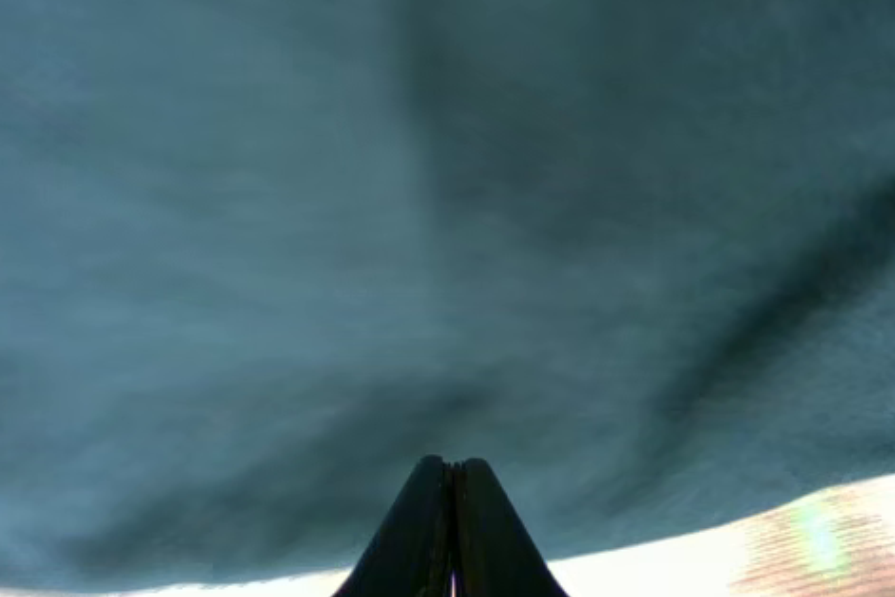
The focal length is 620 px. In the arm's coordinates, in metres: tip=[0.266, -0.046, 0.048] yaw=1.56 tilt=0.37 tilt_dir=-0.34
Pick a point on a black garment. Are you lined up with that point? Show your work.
Black garment: at (567, 200)
Going straight down, the gripper lands at: (482, 250)
Gap right in the picture ≈ 0.016 m
Gap up in the picture ≈ 0.015 m
Picture right, in the arm's axes = (cos(yaw), sin(yaw)) = (cos(1.56), sin(1.56)) = (0.011, 1.000)
Picture up, in the arm's axes = (-sin(yaw), cos(yaw)) = (-1.000, 0.011)
Move = gap right · picture right + gap up · picture up = 0.016 · (0.011, 1.000) + 0.015 · (-1.000, 0.011) = (-0.015, 0.016) m
New position = tip + move = (0.266, -0.046) + (-0.015, 0.016) = (0.251, -0.030) m
Distance to move = √((-0.015)² + 0.016²) = 0.022 m
Lined up (within 0.02 m)? 0.022 ≥ 0.02, so no
